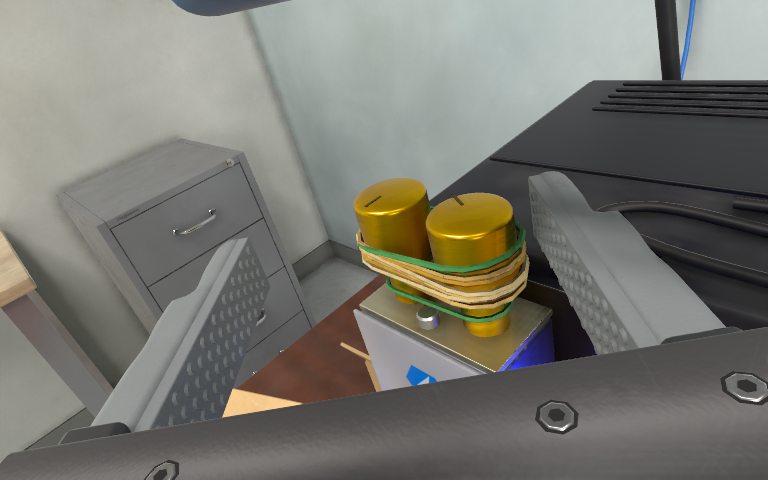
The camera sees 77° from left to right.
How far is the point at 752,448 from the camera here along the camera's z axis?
0.048 m

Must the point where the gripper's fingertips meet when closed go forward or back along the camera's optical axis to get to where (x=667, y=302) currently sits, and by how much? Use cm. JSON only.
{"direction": "back", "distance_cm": 6.8}

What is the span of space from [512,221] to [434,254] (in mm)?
28

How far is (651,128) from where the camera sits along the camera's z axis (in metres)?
0.241

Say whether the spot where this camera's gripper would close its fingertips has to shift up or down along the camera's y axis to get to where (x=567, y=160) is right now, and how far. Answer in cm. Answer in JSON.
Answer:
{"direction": "up", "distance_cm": 3.7}

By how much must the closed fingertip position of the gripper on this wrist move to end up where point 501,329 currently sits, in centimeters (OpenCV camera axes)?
(4.1, 3.4, 2.4)

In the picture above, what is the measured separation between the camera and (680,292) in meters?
0.086

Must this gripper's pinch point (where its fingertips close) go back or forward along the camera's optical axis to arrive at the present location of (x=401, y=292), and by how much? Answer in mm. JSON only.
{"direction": "forward", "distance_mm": 45}

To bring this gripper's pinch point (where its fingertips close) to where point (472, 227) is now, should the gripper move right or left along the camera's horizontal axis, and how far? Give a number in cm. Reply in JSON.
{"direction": "right", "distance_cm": 2.5}

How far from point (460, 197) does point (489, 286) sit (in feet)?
0.106

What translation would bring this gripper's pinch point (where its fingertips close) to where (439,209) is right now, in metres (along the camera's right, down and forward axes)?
(0.017, -0.009, 0.012)

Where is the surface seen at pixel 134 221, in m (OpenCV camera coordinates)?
(-0.622, -0.046, 1.207)

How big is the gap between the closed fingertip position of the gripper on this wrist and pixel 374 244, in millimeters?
33

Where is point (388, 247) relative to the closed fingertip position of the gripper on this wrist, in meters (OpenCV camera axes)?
(0.000, 0.005, 0.030)

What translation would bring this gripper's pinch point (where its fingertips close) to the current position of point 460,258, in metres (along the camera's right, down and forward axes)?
(0.022, 0.008, 0.001)

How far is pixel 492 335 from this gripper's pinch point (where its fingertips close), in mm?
57

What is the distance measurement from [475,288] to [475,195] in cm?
3.2

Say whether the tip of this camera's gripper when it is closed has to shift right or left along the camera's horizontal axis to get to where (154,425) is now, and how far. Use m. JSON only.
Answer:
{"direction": "left", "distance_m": 0.045}

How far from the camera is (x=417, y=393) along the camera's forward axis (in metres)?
0.064

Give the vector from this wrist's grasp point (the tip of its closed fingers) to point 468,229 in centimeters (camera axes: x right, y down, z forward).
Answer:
(2.4, -0.2, -0.3)
